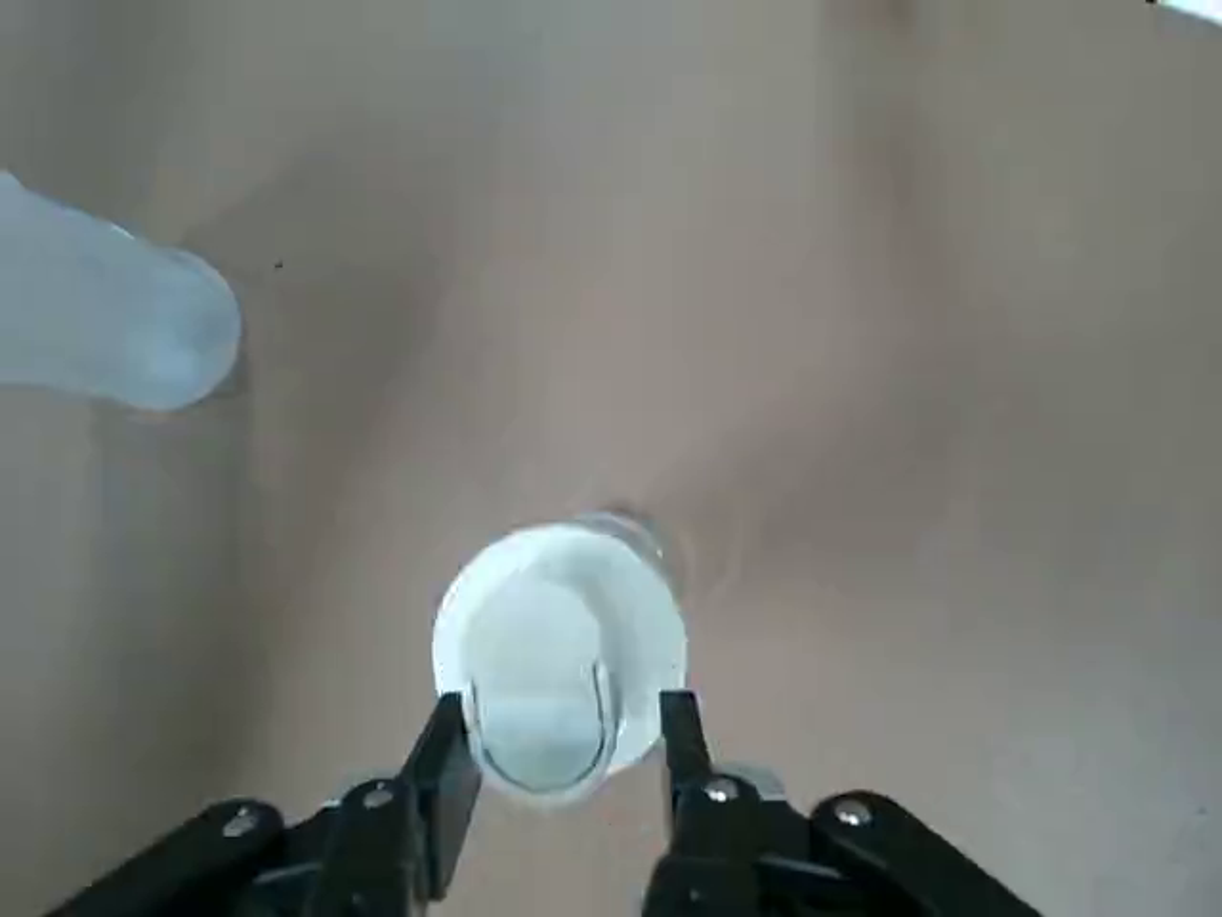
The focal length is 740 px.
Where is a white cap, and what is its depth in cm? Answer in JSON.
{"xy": [558, 635], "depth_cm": 15.7}
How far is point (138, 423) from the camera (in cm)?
41.1
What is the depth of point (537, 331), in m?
0.402
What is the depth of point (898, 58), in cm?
39.6
